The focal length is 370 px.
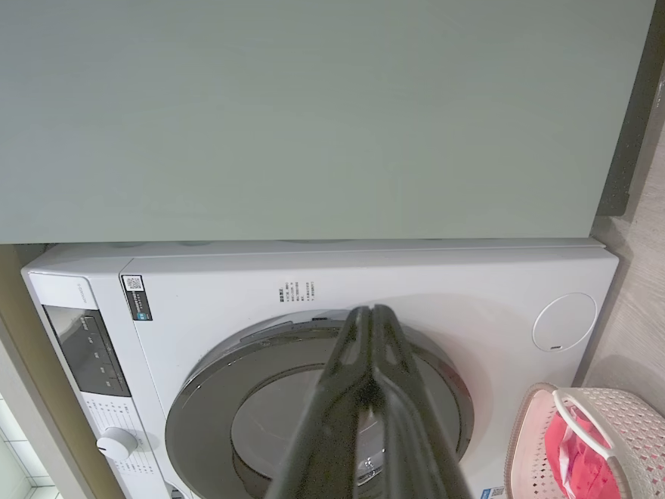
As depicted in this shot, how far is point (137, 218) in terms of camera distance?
486 millimetres

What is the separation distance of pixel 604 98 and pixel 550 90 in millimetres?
78

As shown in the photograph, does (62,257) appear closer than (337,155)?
No

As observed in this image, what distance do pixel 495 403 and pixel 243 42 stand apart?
66.2 centimetres

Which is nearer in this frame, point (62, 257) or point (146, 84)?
point (146, 84)

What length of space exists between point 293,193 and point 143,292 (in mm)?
240

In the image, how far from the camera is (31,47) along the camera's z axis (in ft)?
1.369

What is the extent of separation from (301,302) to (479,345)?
0.298m

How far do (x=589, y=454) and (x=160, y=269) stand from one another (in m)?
0.685

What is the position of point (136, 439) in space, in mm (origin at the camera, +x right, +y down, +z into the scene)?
(-331, 321, 621)

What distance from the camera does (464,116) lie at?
460 mm

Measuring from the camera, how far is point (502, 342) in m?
0.571

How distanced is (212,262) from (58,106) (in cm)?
23.2

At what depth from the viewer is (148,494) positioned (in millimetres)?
682

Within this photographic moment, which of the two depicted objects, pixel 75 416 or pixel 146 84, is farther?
pixel 75 416

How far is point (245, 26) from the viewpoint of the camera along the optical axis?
422mm

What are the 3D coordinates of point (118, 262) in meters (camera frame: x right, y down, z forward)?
(-0.280, 0.019, 0.513)

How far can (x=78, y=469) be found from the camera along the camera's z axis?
24.39 inches

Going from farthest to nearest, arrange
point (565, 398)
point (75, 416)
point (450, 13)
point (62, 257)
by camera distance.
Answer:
point (75, 416) > point (62, 257) > point (565, 398) > point (450, 13)

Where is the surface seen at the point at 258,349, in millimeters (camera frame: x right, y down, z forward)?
(-102, 139, 513)

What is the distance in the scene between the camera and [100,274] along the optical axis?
50.4 centimetres

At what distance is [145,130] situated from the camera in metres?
0.451

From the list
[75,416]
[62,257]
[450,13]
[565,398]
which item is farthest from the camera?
[75,416]
